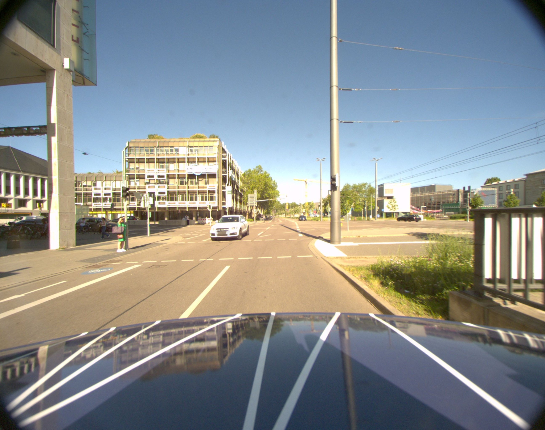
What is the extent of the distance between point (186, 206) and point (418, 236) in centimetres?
4785

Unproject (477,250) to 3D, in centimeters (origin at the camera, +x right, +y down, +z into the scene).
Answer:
(223, 36, 209)

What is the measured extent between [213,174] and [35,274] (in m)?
44.3

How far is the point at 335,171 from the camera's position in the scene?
29.0ft

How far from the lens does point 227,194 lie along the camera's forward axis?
1917 inches

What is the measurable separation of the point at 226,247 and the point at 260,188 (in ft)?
150

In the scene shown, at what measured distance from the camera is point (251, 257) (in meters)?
7.54

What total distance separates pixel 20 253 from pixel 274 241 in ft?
41.8

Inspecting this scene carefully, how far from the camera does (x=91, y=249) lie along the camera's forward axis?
34.4ft

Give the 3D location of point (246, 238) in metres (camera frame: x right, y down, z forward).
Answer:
(-1.92, 1.54, 13.60)

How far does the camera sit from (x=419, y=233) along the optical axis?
480 inches

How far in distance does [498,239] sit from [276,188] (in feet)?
231

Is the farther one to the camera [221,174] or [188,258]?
[221,174]

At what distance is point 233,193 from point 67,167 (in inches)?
1827

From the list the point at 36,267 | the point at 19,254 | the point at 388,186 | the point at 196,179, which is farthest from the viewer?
the point at 388,186

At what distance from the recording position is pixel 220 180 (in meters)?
48.1

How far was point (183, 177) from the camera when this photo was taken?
4811 centimetres

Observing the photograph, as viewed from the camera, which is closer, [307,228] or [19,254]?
[19,254]

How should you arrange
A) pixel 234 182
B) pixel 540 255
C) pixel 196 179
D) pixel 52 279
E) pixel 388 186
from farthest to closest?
1. pixel 388 186
2. pixel 234 182
3. pixel 196 179
4. pixel 52 279
5. pixel 540 255

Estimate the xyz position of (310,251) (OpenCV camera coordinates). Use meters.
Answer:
(1.54, 1.44, 8.08)

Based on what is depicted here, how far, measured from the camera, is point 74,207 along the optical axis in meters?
10.6

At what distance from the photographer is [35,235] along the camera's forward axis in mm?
14724

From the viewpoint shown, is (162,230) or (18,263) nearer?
(18,263)
